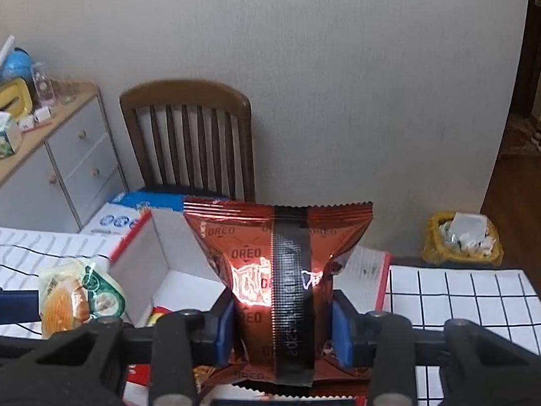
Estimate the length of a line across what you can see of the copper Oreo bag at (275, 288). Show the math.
Real span ≈ 6.3 cm
Edge pixels: (272, 382), (278, 206)
Apparent span = √((278 − 272)² + (382 − 206)²) = 176 px
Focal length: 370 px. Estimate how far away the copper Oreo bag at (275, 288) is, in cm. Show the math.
Depth = focal length × real span / apparent span = 370 × 6.3 / 176 = 13.2 cm
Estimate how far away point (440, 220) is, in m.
1.230
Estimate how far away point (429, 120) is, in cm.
104.5
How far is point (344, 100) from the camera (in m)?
1.036
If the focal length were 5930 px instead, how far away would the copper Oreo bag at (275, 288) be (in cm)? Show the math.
Depth = focal length × real span / apparent span = 5930 × 6.3 / 176 = 212.3 cm
